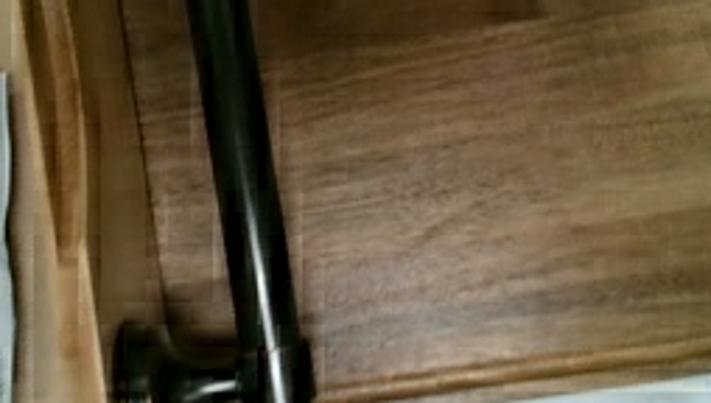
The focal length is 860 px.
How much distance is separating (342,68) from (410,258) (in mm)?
84

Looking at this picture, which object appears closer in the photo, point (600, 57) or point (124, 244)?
point (124, 244)

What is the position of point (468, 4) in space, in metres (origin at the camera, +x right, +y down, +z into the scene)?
(0.047, -0.082, 0.358)

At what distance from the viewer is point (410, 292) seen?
35.4cm

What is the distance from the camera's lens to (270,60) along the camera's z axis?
0.358 m

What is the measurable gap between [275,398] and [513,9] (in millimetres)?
186

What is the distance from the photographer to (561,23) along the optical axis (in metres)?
0.357

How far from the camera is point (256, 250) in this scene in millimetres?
286

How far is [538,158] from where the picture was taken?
14.00 inches

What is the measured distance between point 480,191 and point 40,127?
176mm

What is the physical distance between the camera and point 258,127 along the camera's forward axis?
29.0 cm

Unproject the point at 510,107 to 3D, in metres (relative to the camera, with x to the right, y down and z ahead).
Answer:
(0.064, -0.039, 0.357)

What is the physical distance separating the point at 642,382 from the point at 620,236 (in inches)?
2.28

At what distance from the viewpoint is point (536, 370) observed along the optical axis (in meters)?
0.352

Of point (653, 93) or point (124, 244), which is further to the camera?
point (653, 93)

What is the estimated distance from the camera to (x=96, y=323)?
0.260 metres

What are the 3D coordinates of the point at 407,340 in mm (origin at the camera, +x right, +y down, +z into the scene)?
(21, 56, 353)

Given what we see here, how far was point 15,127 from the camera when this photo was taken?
1.103ft

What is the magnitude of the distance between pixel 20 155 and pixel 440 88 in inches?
6.74

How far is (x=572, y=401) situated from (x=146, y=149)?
0.204 m
